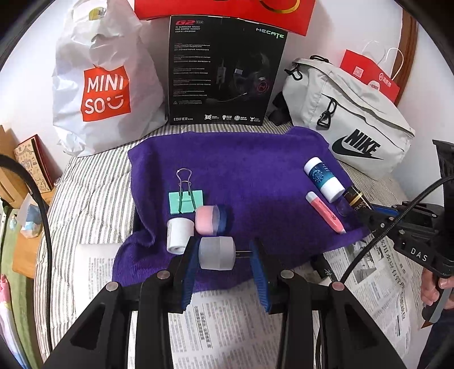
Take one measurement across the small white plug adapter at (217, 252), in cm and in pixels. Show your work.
Physical size ≈ 2.2 cm
Endpoints: (217, 236), (217, 270)
Size in pixels = 270 - 236 = 34 px
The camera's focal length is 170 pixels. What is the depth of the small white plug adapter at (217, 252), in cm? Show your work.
Depth = focal length × physical size / size in pixels = 170 × 2.2 / 34 = 11.0 cm
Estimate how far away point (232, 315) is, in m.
0.15
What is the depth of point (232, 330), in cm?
13.9
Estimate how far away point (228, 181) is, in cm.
25.0
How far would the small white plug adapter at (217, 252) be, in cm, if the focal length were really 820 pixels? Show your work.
Depth = focal length × physical size / size in pixels = 820 × 2.2 / 34 = 53.1 cm
